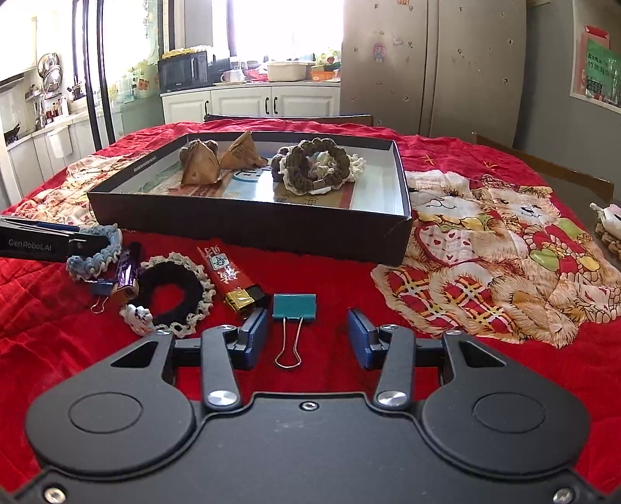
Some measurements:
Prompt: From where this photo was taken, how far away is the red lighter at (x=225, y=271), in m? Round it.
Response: 0.19 meters

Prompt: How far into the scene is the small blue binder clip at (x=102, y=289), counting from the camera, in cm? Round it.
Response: 18 centimeters

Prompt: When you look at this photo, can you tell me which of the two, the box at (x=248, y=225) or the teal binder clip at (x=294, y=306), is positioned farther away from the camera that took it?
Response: the box

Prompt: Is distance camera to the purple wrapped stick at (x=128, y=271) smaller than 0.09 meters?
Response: no

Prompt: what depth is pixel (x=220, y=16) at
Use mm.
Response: 1699 millimeters

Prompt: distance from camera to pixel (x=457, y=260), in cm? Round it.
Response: 21 centimeters

